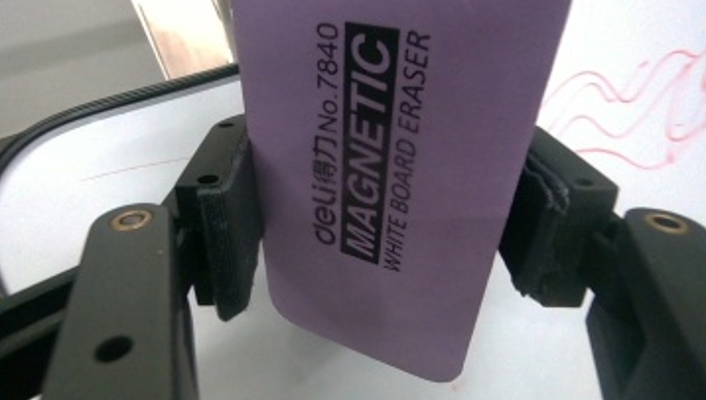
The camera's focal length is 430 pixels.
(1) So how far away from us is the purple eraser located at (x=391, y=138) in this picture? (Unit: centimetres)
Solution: 8.1
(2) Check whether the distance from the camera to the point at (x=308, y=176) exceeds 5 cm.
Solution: Yep
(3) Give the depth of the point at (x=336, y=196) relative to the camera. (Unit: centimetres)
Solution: 9.2
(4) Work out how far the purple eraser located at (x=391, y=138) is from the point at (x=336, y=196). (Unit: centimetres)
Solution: 1.9
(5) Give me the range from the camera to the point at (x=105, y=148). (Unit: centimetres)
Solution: 11.2
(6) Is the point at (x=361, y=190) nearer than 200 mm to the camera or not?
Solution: Yep
